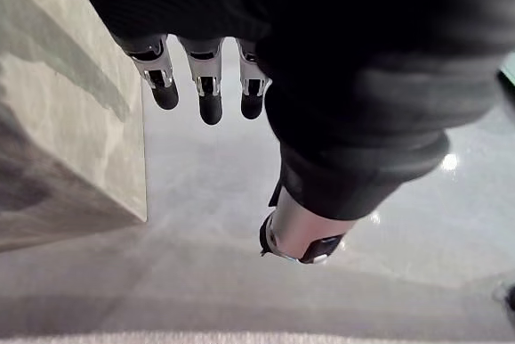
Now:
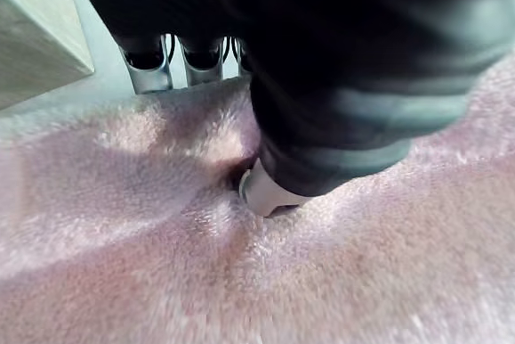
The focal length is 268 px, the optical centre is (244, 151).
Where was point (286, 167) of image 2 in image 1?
on the gripper
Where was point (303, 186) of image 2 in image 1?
on the gripper
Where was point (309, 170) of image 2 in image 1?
on the gripper
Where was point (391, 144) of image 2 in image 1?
on the gripper
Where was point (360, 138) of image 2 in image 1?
on the gripper
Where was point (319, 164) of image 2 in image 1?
on the gripper
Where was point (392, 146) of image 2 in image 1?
on the gripper
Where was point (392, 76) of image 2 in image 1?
on the gripper
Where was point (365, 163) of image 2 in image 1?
on the gripper
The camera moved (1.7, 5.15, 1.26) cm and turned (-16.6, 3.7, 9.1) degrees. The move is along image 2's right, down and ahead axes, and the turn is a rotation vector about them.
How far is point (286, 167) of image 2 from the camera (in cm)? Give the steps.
Match in image 1: it moves with the camera, so can't triangulate
Estimated depth: about 8.2 cm
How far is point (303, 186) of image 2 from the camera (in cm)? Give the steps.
Match in image 1: it moves with the camera, so can't triangulate
Estimated depth: about 8.6 cm
